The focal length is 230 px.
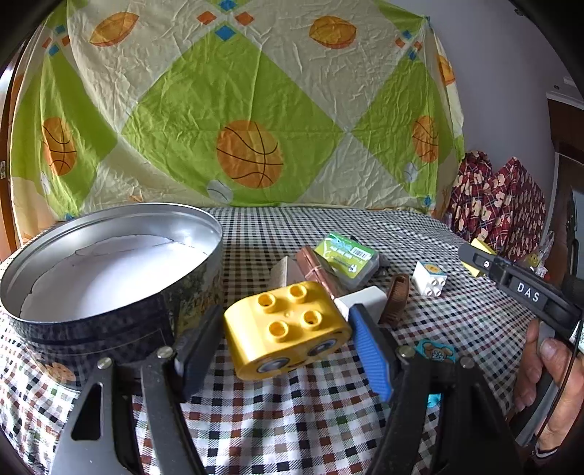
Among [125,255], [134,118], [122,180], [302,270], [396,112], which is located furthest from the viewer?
[396,112]

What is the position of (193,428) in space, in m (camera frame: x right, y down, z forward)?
(-0.055, 0.107, 0.093)

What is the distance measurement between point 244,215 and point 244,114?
226 millimetres

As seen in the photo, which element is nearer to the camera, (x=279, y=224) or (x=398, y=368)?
(x=398, y=368)

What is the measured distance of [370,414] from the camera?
4.30 inches

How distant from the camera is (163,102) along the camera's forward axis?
35.0cm

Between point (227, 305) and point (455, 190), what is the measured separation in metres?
0.91

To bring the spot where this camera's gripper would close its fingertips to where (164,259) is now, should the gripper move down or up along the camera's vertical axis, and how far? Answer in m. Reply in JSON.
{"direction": "up", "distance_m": 0.022}

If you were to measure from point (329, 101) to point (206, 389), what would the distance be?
57.9 cm

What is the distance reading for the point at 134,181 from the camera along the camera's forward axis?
42.0 cm

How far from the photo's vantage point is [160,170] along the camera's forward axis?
430 mm

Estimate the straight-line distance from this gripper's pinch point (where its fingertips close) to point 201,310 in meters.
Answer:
0.07

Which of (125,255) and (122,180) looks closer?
(125,255)

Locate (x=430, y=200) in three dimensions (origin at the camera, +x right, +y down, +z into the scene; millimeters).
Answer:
(485, -167, 623)

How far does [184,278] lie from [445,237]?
61.2cm

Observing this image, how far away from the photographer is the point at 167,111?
362mm

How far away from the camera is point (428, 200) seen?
625 millimetres

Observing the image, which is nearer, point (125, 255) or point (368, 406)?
point (368, 406)

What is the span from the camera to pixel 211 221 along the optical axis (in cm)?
24.5

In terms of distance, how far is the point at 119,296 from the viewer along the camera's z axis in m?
0.18

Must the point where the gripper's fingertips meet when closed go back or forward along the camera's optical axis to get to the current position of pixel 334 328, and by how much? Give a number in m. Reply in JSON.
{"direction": "back", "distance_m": 0.036}

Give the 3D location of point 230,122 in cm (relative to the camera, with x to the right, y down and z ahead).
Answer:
(-11.9, -27.3, 41.6)

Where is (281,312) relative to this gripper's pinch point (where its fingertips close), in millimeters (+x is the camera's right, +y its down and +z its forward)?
(-2, -7, -33)

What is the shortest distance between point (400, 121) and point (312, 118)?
28.7 cm

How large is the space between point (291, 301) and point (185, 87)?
19.31 inches

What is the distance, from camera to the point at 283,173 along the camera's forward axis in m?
0.50

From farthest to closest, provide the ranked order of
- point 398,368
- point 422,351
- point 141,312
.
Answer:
1. point 422,351
2. point 141,312
3. point 398,368
